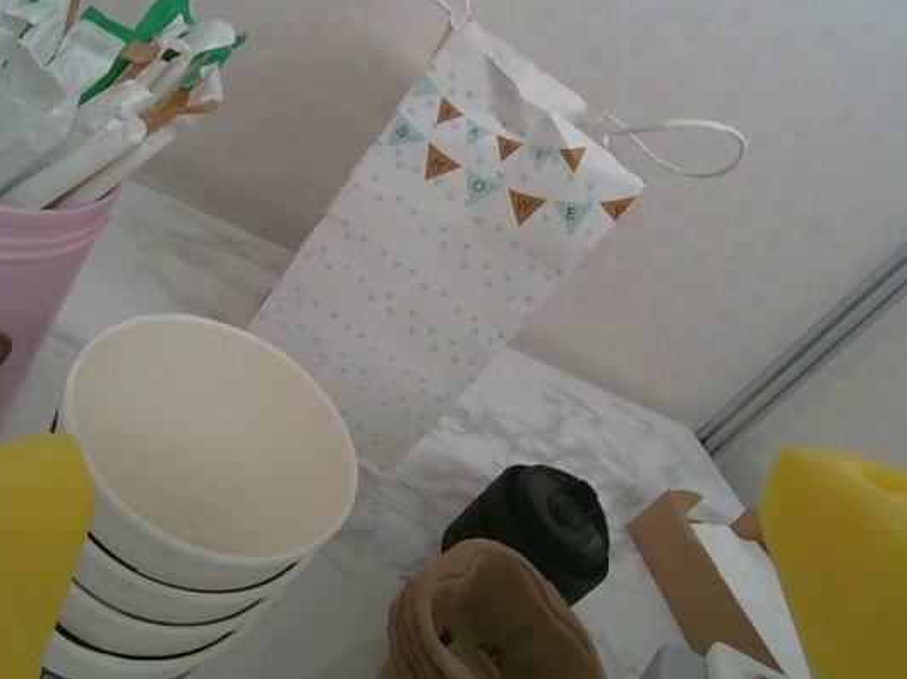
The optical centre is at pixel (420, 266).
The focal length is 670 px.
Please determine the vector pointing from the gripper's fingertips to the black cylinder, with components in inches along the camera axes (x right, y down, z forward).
(2.7, 5.0, 12.1)
